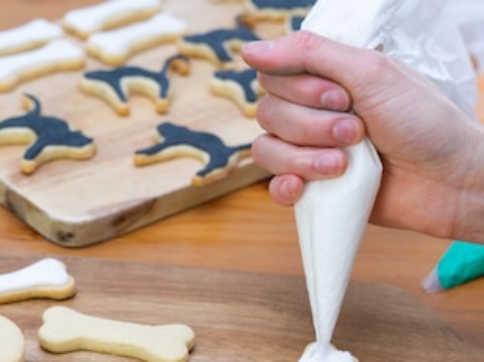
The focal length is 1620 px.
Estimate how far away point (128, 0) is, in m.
1.189
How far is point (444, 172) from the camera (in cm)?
86.6
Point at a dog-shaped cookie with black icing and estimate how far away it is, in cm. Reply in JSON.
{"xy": [38, 138], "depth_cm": 101.9}
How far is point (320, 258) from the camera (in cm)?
84.2
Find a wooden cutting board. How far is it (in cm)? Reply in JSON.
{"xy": [252, 356], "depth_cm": 86.0}
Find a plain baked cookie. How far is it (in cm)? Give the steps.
Location: (116, 337)
Edge pixels: (41, 326), (191, 348)
Apparent size = √((191 − 41)² + (348 − 326)²) = 152 px
Real size ≈ 7.9 cm
Depth = focal length × real size ÷ apparent size = 1620 × 7.9 ÷ 152 = 84.2 cm
